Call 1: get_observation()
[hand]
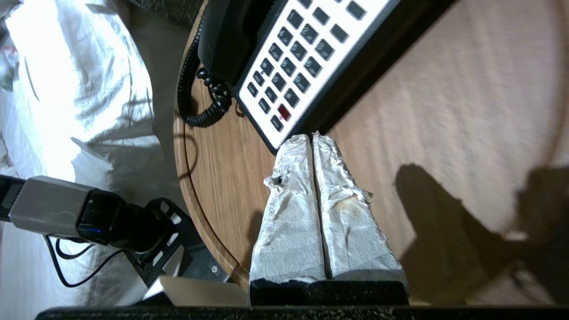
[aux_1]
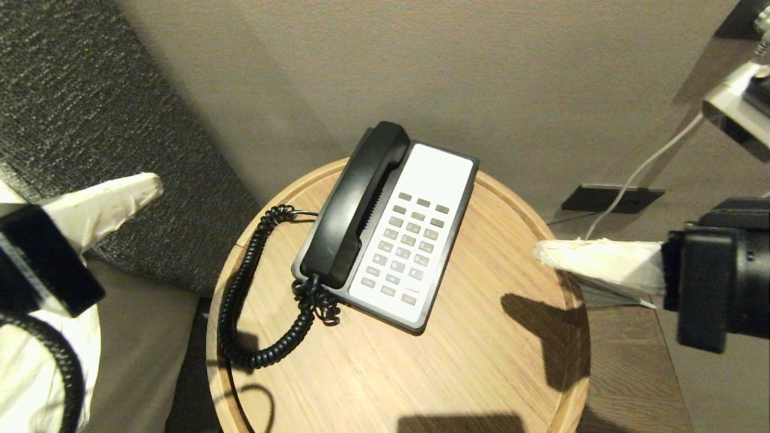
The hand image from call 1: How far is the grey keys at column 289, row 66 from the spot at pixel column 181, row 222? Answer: about 49.9 cm
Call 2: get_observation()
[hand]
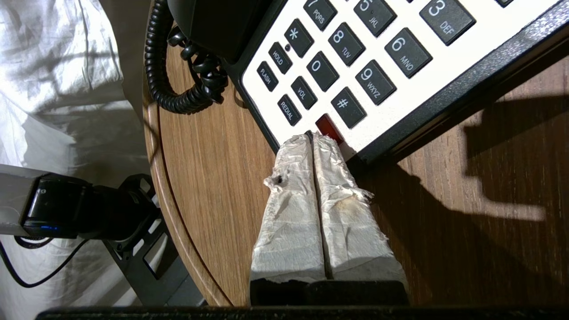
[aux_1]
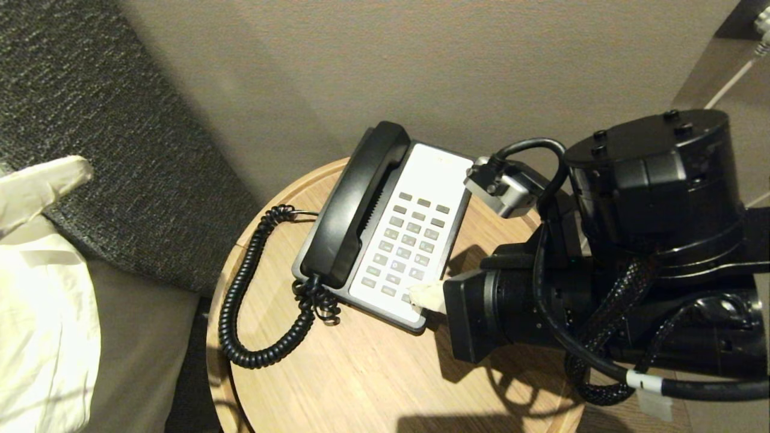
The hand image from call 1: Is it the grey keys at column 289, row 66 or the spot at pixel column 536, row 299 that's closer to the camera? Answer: the spot at pixel column 536, row 299
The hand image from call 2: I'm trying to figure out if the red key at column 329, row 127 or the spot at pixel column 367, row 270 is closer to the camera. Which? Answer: the spot at pixel column 367, row 270
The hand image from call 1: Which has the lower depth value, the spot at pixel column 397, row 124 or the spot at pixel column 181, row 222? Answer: the spot at pixel column 397, row 124
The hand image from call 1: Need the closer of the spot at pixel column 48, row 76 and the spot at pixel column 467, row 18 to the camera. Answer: the spot at pixel column 467, row 18
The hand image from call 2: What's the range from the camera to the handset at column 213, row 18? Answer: about 13.7 cm
